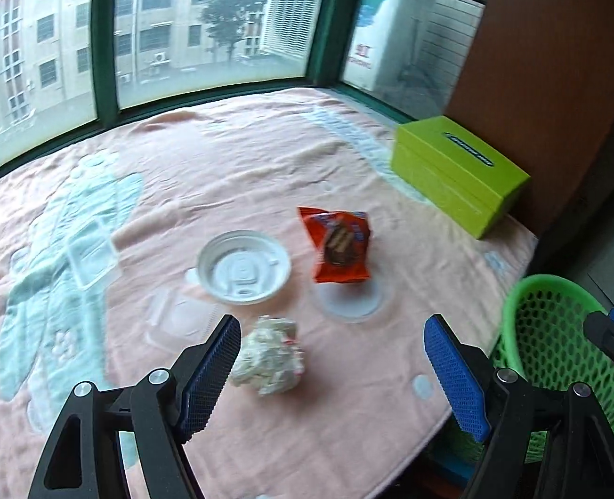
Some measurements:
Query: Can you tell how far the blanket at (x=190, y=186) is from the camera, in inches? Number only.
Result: 15.2
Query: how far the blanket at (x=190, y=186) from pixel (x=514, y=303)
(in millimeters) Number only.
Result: 448
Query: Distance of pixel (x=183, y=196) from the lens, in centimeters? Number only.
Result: 37.0
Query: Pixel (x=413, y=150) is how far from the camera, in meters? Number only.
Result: 0.427
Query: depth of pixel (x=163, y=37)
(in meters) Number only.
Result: 0.457
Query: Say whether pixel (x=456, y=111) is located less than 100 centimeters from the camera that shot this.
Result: yep
